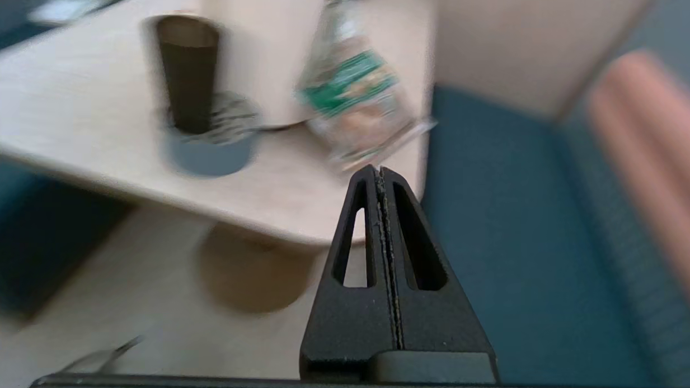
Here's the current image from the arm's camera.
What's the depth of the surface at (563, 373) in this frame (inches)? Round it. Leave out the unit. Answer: 26
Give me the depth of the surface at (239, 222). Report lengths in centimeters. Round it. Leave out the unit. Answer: 41
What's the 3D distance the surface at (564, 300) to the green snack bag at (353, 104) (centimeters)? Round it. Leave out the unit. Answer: 64
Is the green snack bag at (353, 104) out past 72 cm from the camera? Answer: no
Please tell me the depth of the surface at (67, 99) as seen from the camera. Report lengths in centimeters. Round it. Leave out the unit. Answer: 50
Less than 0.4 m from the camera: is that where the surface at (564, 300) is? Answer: no
